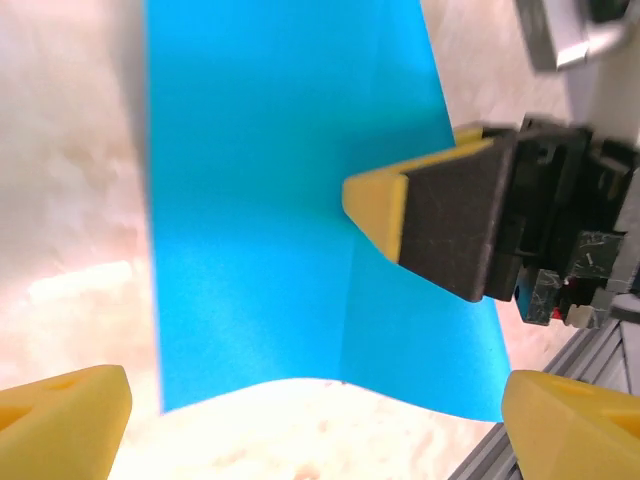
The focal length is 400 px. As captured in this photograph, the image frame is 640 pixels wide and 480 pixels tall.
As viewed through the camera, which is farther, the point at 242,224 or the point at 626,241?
the point at 242,224

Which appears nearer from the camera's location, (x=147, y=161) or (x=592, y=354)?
(x=147, y=161)

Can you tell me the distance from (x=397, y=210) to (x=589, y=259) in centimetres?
5.8

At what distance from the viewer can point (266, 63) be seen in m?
0.180

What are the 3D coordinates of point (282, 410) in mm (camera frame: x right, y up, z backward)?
(-17, -94, -220)

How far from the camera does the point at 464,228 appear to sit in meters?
0.132

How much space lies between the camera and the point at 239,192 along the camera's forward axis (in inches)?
7.40

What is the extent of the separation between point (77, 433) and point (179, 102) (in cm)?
14.4

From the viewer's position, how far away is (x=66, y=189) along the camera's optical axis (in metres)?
0.160

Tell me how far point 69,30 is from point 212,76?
0.061 metres

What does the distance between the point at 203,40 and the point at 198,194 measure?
69 millimetres

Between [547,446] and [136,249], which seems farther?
[136,249]

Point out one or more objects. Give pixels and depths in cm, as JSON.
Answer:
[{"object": "sheet", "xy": [251, 199], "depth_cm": 19.0}, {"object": "metal rail", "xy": [501, 463], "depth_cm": 36.6}]

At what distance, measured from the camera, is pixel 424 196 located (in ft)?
0.434

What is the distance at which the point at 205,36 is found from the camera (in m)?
0.175

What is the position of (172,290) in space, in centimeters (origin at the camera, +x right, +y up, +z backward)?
(-6.6, -2.2, -18.4)

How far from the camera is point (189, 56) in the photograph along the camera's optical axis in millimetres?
175

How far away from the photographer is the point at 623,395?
75 mm
